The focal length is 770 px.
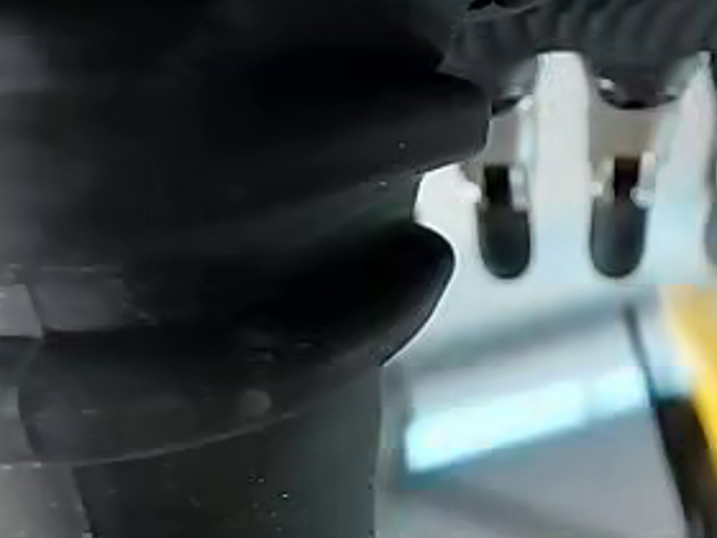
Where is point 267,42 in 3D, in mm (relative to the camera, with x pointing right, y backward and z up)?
(-5, -54, 14)

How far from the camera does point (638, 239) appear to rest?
7.62 inches

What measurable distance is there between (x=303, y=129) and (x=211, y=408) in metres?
0.02

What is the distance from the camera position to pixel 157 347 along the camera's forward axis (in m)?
0.06

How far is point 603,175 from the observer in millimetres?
176

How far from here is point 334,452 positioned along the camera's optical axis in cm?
7.0

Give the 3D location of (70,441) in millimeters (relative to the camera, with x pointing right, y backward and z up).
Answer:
(-20, -58, -12)

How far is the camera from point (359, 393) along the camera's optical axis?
7.0cm

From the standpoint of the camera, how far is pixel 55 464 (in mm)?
61

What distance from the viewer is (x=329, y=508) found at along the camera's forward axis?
0.07 m

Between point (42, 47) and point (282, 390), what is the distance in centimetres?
2.7

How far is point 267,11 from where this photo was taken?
0.05 metres

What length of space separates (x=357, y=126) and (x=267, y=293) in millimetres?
14

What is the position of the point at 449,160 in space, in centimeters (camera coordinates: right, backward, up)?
(0.8, -6.8, 0.9)

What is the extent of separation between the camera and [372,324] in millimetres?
64

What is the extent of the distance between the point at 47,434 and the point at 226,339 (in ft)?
0.04

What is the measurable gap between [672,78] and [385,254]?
0.09 meters
